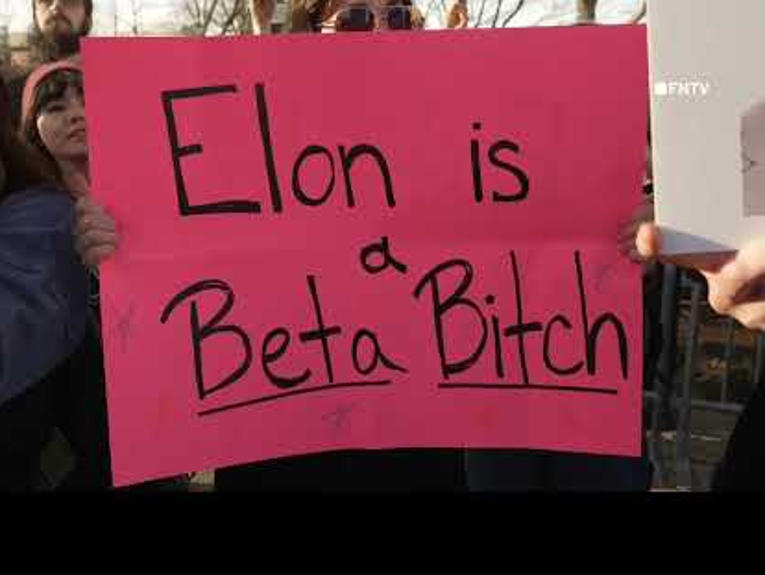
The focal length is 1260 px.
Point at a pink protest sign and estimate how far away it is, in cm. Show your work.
Location: (366, 244)
Edges: (106, 267), (621, 228)
Apparent size = √((621 - 106)² + (267 - 228)²) = 516 px
Real size ≈ 68.4 cm
Depth = focal length × real size / apparent size = 1260 × 68.4 / 516 = 167.0 cm
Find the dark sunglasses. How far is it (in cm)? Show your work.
Location: (370, 19)
Edges: (316, 26), (411, 17)
Apparent size = √((411 - 316)² + (26 - 17)²) = 95 px
Real size ≈ 13.0 cm
Depth = focal length × real size / apparent size = 1260 × 13.0 / 95 = 172.4 cm
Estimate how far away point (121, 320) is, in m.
1.641
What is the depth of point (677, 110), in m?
1.534
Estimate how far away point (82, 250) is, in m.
1.622
